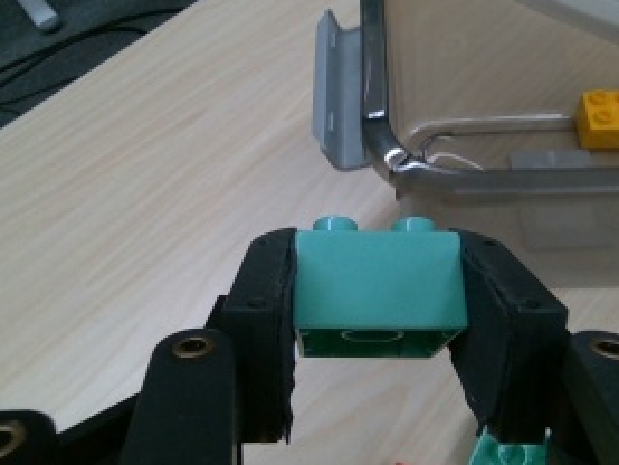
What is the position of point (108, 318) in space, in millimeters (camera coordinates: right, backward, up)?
(-123, -301, -53)

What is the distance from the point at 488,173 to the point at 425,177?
2.1cm

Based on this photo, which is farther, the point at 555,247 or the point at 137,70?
the point at 137,70

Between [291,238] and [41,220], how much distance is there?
308mm

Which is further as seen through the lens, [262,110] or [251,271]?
[262,110]

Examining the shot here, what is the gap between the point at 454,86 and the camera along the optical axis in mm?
354

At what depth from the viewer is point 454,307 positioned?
0.091 metres

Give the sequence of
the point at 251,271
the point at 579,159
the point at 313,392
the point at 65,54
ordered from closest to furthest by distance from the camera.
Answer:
the point at 251,271 → the point at 313,392 → the point at 579,159 → the point at 65,54

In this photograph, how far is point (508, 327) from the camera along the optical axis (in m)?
0.073

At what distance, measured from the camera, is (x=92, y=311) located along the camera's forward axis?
1.001 feet

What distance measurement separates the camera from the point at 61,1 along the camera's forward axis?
156.3 centimetres

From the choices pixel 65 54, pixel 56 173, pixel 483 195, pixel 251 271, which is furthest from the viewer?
pixel 65 54

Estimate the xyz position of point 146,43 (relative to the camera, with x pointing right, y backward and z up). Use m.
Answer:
(-0.140, -0.427, 0.162)

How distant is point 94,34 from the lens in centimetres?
146.0

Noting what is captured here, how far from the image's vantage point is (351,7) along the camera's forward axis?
1.359 ft

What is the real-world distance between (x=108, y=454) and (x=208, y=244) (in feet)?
0.834

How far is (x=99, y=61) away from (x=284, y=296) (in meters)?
1.524

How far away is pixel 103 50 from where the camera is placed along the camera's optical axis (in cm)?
142.2

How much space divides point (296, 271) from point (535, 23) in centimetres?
37.5

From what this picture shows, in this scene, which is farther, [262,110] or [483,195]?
[262,110]

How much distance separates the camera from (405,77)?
0.990 feet

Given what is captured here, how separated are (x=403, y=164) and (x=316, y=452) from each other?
16.0cm

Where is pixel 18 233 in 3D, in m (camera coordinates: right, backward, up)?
(-0.201, -0.344, -0.001)
